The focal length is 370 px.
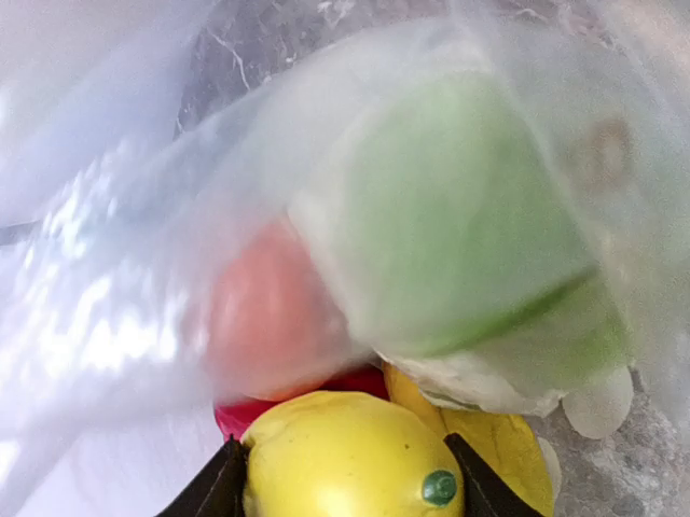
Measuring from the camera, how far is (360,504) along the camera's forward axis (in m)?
0.059

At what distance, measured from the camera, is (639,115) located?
9.4cm

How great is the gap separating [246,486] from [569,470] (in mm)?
152

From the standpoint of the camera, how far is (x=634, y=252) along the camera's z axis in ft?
0.347

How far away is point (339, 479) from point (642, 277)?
125 millimetres

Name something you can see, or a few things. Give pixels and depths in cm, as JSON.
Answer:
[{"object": "round yellow plastic toy fruit", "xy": [346, 466], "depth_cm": 6.5}]

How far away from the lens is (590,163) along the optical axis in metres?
0.114

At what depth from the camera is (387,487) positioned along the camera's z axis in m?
0.061

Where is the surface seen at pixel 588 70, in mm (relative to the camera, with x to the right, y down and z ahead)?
(96, -72, 105)

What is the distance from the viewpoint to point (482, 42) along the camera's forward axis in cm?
13.8

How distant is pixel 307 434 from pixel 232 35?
15.20 inches

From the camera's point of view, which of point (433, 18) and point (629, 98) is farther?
point (433, 18)

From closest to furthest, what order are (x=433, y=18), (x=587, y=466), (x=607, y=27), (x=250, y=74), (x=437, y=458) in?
(x=437, y=458) → (x=607, y=27) → (x=587, y=466) → (x=433, y=18) → (x=250, y=74)

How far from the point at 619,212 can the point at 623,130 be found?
31 millimetres

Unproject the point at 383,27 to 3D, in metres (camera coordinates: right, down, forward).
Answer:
(0.027, -0.131, 0.179)

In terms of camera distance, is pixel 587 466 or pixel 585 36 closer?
pixel 585 36

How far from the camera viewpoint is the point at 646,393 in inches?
4.11

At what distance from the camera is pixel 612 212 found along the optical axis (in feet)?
0.363
